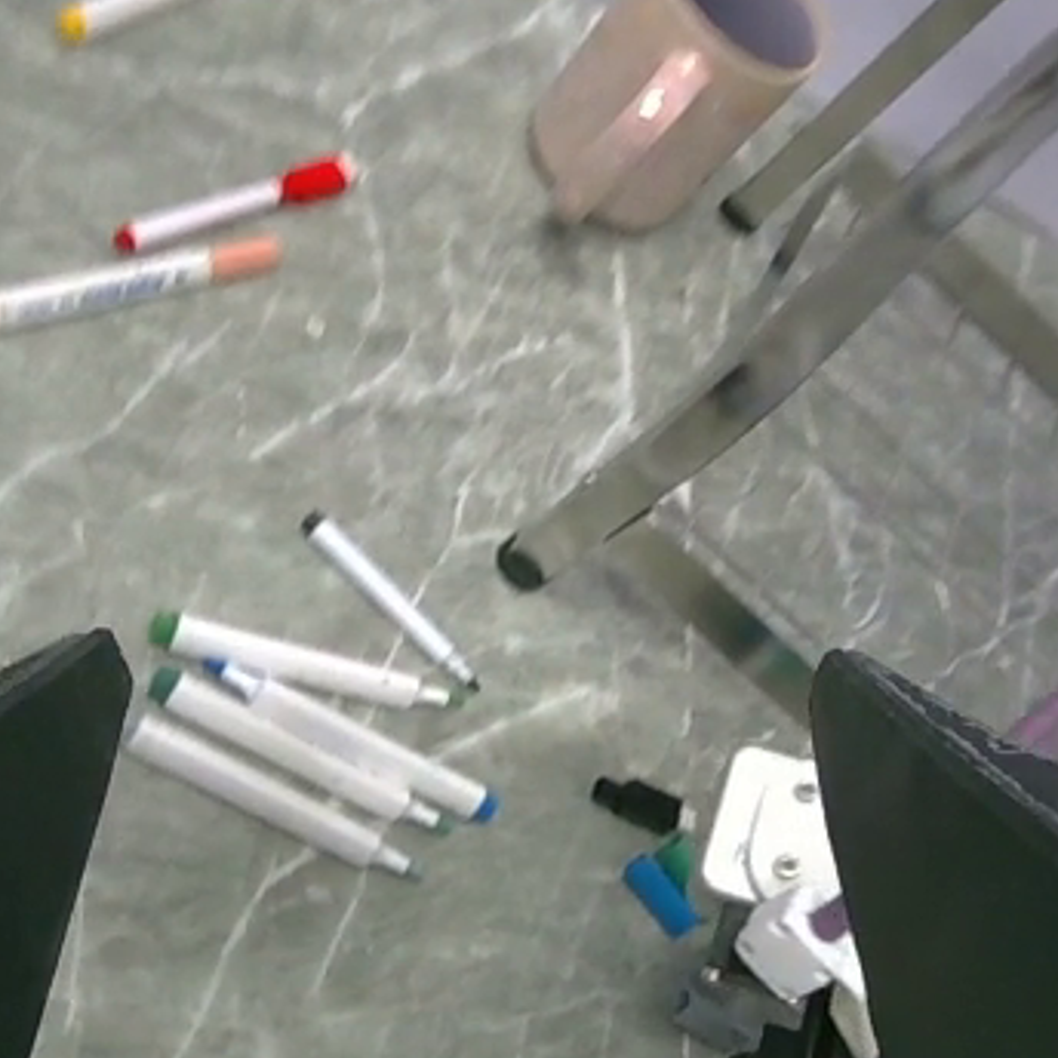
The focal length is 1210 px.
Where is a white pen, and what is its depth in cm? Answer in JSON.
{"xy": [342, 552], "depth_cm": 43.3}
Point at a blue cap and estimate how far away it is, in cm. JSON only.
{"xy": [644, 875], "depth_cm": 44.0}
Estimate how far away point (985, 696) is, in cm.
58.1
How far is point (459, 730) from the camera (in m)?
0.436
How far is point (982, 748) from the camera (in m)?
0.107
